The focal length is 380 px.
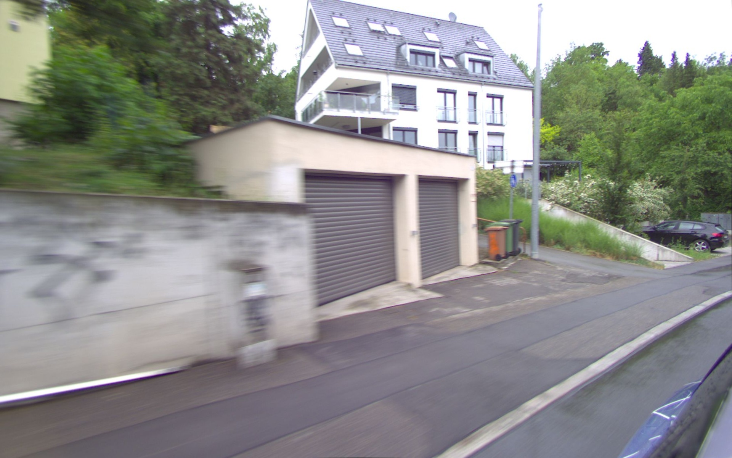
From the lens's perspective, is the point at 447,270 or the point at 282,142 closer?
the point at 282,142

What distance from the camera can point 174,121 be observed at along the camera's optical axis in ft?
20.2

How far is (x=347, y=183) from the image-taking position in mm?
6583

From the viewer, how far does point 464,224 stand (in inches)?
407

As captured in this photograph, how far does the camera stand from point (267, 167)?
5.08m

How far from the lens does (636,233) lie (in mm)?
19279

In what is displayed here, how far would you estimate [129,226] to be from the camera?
10.7ft

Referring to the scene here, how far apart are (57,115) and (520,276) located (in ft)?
36.9

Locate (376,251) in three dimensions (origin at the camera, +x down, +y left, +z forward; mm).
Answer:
(489, -297, 7225)

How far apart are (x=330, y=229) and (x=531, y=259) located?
7862 mm

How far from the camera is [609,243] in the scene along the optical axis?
45.2 ft

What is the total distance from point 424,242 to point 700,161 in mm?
30476

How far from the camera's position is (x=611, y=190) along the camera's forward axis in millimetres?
18871

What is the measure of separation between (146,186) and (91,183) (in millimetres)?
613

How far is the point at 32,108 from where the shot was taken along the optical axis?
33.7 ft

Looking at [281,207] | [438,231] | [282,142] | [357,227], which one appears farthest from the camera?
[438,231]

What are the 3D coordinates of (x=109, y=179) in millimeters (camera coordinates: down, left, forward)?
(-553, 3206, 4827)

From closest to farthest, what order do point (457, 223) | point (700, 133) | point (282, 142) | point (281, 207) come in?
point (281, 207) < point (282, 142) < point (457, 223) < point (700, 133)

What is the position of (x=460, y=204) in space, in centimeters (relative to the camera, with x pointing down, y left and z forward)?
(-52, -268, 1025)

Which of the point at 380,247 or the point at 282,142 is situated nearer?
the point at 282,142

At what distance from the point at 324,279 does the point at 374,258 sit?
1.40 m

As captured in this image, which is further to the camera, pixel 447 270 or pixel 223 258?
pixel 447 270

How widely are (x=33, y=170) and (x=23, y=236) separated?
10.1ft
